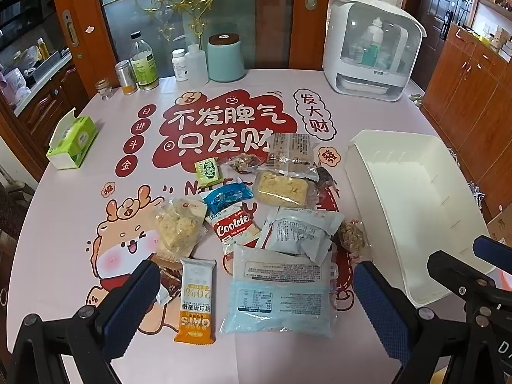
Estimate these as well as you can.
Operator: Which one is less deep in the scene, the white domed cabinet at (373, 50) or the grey-white sachet at (299, 228)?
A: the grey-white sachet
B: the white domed cabinet
Robot: A
Operator: Give me the range from the camera to the blue wrapped biscuit at (227, 198).
A: 79.8 centimeters
B: 37.9 centimeters
Robot: B
Operator: Is the small green packet at (207, 171) small enough across to fit a 11 centimeters opening?
A: Yes
B: No
Robot: A
Operator: When you look at this photo, can you tell me which of the two, the pink printed table cover at (66, 242) or the mint-green canister at (224, 57), is positioned farther away from the camera that took it?
A: the mint-green canister
B: the pink printed table cover
Robot: A
Operator: Okay, the large pale-blue packet at (278, 300) versus the green tissue box at (73, 140): which one's closer to the camera?
A: the large pale-blue packet
B: the green tissue box
Robot: A
